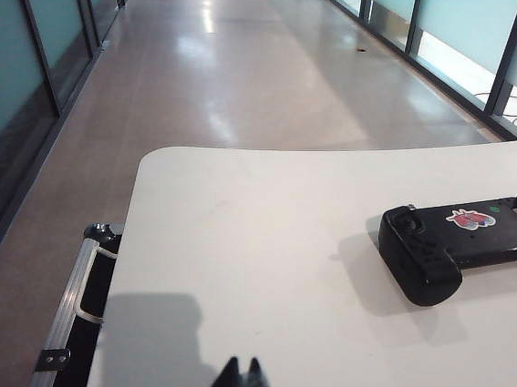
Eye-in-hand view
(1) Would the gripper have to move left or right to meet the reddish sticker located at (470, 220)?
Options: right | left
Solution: right
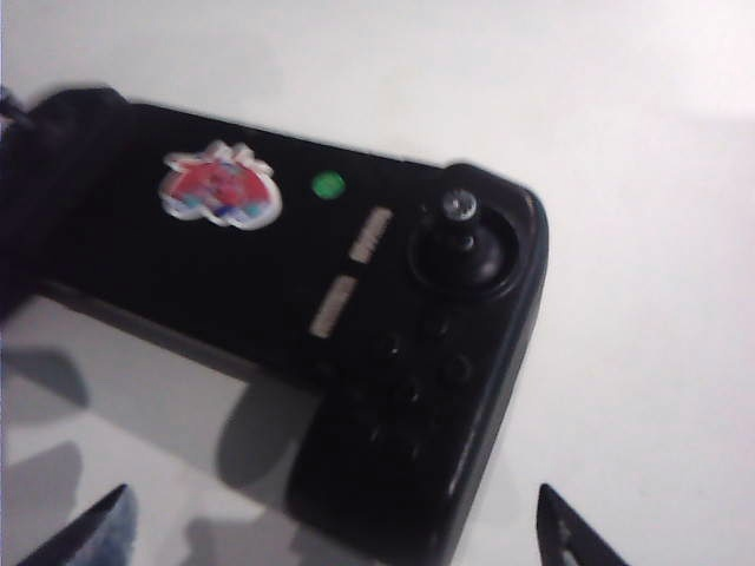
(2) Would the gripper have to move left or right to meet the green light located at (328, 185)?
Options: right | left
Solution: left
